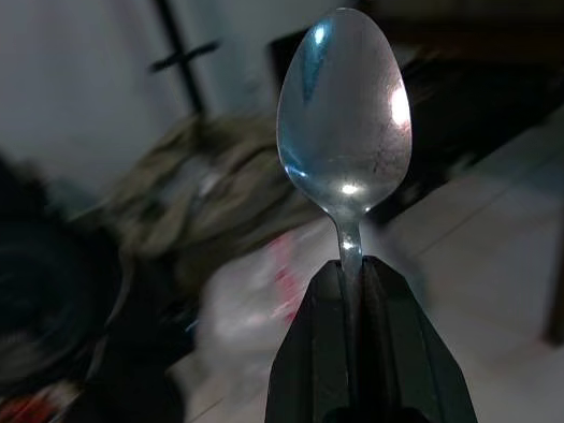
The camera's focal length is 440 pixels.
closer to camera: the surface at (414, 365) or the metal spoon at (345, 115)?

The surface at (414, 365) is closer to the camera.

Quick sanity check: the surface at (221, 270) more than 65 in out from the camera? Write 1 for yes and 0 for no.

0

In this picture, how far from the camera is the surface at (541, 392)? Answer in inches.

About 33.5 in.

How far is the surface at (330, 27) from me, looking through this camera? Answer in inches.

The camera is 5.1 in from the surface at (330, 27).

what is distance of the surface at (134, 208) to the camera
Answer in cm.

Its depth is about 101.6 cm.

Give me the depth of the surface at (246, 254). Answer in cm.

About 103.1 cm.

